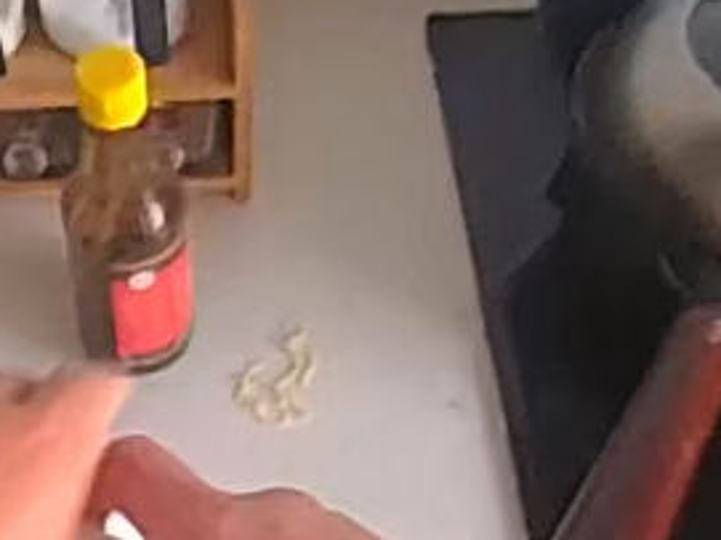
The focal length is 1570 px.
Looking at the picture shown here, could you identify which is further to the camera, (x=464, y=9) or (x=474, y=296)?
(x=464, y=9)

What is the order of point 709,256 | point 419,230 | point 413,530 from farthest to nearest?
point 419,230
point 413,530
point 709,256

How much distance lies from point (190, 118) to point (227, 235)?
6.9 centimetres

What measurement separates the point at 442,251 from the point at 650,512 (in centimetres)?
34.4

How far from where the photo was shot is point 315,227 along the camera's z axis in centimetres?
85.7

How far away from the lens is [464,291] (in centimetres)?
83.0

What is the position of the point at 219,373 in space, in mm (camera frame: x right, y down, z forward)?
(-72, 53, 798)

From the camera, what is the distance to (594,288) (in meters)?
0.79

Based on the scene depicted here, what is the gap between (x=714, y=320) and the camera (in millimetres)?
596

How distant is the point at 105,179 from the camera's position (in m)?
0.69

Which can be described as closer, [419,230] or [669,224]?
[669,224]

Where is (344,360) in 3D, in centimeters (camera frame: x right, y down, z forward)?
(-0.8, 4.7, 80.8)

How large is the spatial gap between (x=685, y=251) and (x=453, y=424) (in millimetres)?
171

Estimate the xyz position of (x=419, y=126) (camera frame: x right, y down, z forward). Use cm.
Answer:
(3.3, -8.2, 89.0)

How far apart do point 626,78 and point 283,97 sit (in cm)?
22.5

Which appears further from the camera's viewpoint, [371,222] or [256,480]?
[371,222]

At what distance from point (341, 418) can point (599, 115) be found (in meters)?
0.20

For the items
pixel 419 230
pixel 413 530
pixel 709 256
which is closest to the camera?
pixel 709 256

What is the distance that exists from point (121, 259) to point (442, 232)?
213 mm

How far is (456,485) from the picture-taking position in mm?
767

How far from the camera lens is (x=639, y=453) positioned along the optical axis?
0.53 metres

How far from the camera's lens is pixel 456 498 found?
2.509ft

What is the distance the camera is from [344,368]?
805 millimetres
